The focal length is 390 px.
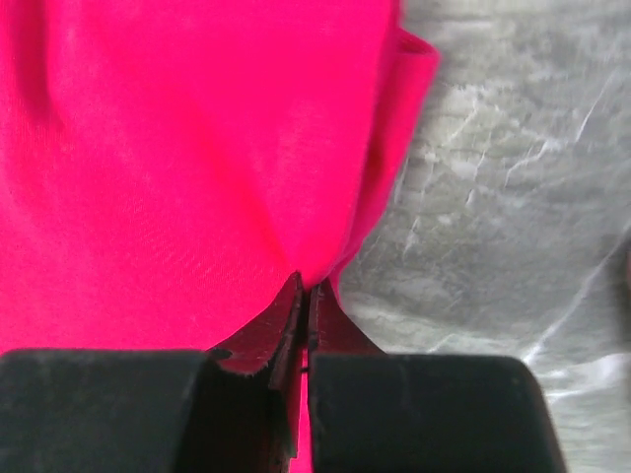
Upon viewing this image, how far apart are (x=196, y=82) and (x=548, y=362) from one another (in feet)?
0.552

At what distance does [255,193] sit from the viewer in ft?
0.475

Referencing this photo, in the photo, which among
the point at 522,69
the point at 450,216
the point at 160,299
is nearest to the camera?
the point at 522,69

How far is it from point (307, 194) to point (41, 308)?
0.148 metres

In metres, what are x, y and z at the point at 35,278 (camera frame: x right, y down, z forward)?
(-0.134, 0.020, 0.179)

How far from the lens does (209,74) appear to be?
0.132m

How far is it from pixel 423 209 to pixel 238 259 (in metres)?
0.075

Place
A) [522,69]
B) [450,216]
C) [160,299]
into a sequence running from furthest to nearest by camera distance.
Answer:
[160,299]
[450,216]
[522,69]

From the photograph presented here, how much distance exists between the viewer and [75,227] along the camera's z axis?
0.166m

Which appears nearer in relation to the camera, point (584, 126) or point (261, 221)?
point (584, 126)

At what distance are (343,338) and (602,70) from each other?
10.8cm

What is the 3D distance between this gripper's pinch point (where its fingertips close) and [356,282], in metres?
0.019

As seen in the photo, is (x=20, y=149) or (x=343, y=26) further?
(x=20, y=149)

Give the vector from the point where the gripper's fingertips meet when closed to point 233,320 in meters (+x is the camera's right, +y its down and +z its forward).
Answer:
(-0.034, 0.019, 0.019)

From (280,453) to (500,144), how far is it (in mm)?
109

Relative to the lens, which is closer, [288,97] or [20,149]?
[288,97]

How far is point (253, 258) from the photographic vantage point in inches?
6.08

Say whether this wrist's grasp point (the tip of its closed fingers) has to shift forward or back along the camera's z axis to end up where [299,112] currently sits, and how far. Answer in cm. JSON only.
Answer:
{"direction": "back", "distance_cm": 1.9}

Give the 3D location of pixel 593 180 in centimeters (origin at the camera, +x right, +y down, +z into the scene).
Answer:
(8.6, -1.7, 12.3)

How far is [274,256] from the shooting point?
0.496 feet

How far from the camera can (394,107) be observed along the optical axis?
0.124 meters

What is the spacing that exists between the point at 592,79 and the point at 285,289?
0.111 m

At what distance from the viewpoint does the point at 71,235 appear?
0.168m

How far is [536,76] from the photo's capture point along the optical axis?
0.115 meters

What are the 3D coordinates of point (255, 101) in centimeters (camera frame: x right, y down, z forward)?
(-2.3, -4.5, 13.3)

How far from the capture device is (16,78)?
14.3 centimetres

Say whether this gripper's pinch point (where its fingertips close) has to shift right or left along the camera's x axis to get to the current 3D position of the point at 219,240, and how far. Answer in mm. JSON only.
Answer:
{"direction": "left", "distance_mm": 36}
